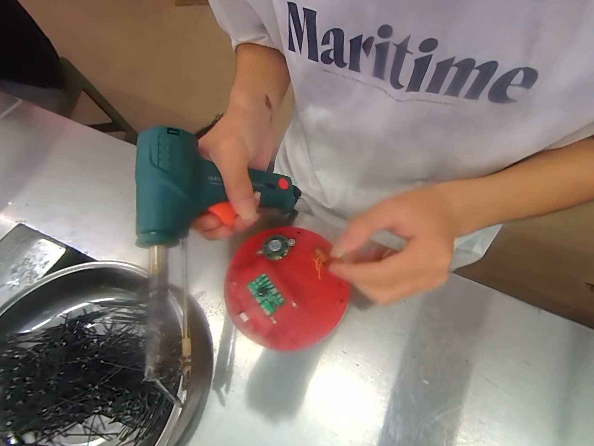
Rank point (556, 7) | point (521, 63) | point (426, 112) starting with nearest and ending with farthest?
point (556, 7), point (521, 63), point (426, 112)

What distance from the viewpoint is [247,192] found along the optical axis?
230 millimetres

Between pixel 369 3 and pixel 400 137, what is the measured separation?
0.398ft

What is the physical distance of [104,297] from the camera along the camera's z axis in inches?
10.82

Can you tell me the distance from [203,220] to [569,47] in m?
0.269

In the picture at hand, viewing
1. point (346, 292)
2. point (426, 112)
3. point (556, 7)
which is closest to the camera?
point (556, 7)

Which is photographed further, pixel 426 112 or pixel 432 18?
pixel 426 112

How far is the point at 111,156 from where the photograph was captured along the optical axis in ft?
5.437

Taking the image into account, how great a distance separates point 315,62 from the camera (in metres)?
0.263

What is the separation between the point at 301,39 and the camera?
255mm

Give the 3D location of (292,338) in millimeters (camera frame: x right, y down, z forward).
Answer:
(-4, 111, 266)

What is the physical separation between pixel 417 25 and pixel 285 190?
167 mm

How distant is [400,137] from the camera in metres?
0.280

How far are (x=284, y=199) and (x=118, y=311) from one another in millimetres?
201

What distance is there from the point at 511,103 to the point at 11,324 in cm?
45.7

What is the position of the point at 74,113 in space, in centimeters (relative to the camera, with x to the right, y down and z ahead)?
(-72.7, -35.6, 90.3)

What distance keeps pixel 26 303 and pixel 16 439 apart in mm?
109

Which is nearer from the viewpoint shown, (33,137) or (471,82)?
(471,82)

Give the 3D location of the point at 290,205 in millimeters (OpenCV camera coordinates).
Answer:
(-7, -19, 289)

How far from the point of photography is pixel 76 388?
0.219 meters

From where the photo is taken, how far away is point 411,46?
0.200m

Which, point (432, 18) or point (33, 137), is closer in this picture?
point (432, 18)

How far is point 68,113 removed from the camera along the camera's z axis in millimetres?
866
